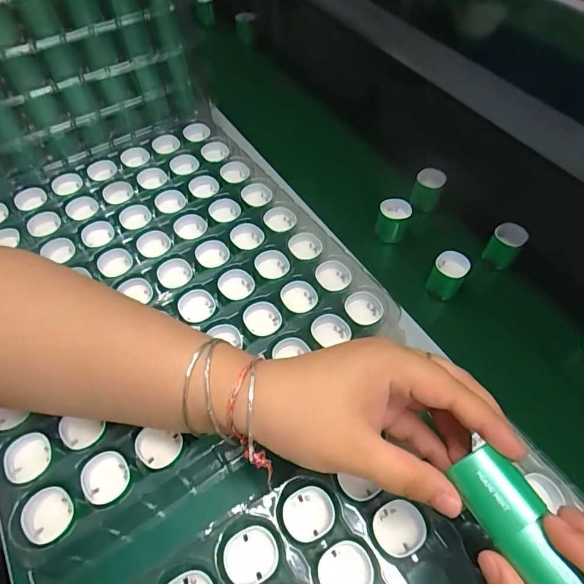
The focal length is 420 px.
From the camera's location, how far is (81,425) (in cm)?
28.7

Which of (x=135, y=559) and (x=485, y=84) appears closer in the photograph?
(x=135, y=559)

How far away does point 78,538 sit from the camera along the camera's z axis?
247 mm

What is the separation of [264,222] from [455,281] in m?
0.182

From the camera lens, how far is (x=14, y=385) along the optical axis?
9.68 inches

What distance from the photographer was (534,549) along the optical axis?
183 mm

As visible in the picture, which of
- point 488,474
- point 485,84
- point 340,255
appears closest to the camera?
point 488,474

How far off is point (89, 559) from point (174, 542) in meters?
0.054

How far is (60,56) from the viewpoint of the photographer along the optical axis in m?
0.362

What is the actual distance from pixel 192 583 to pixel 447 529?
15.0cm

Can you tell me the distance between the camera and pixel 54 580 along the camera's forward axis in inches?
10.28

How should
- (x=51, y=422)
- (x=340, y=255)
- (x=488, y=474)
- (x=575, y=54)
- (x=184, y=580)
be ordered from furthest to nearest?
(x=575, y=54) > (x=340, y=255) > (x=51, y=422) > (x=184, y=580) > (x=488, y=474)

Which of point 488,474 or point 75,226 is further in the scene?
point 75,226

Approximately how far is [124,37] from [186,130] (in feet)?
0.335

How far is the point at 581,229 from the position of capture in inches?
27.25

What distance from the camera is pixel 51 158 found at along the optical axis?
433 millimetres

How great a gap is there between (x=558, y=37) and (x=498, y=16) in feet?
0.944

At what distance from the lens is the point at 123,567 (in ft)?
0.856

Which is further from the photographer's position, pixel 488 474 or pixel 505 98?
pixel 505 98

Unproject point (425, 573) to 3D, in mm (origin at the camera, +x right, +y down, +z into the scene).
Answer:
(83, 176, 263)

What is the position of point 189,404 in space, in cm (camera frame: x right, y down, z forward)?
(-5.7, 6.3, 23.5)

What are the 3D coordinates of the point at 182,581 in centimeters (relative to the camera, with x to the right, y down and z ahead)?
(-6.3, 16.5, 24.1)

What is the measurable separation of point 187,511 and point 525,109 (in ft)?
4.026
